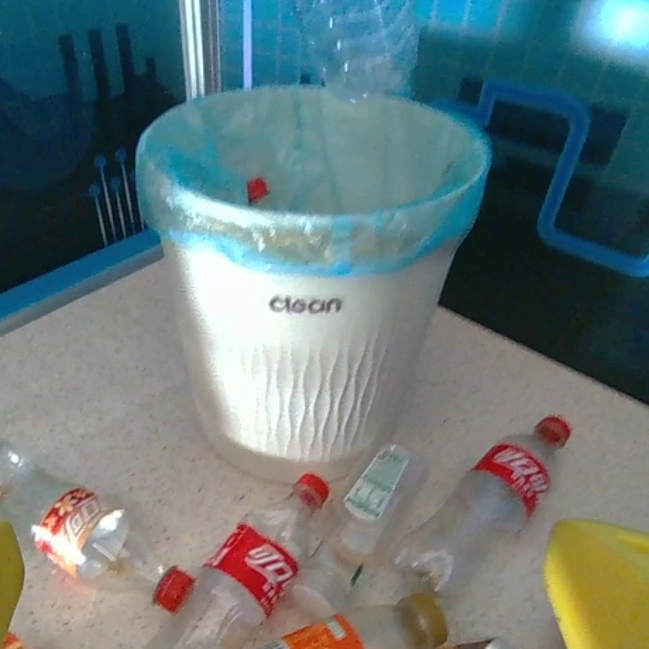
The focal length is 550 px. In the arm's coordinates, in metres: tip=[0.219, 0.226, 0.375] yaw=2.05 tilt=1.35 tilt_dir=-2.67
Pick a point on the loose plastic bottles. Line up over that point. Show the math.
Loose plastic bottles: pixel (257, 557)
Where the gripper would land: below the picture
Gap right in the picture ≈ -0.009 m
Gap up in the picture ≈ 0.173 m
Picture right, in the arm's axes = (cos(yaw), sin(yaw)) = (cos(2.05), sin(2.05)) = (-0.461, 0.887)
Picture up, in the arm's axes = (-sin(yaw), cos(yaw)) = (-0.887, -0.461)
Move = gap right × picture right + gap up × picture up = -0.009 × (-0.461, 0.887) + 0.173 × (-0.887, -0.461) = (-0.149, -0.088) m
New position = tip + move = (0.219, 0.226) + (-0.149, -0.088) = (0.070, 0.138) m
Distance to move = √((-0.149)² + (-0.088)²) = 0.173 m
Lined up already (within 0.02 m)? 0.173 ≥ 0.02, so no
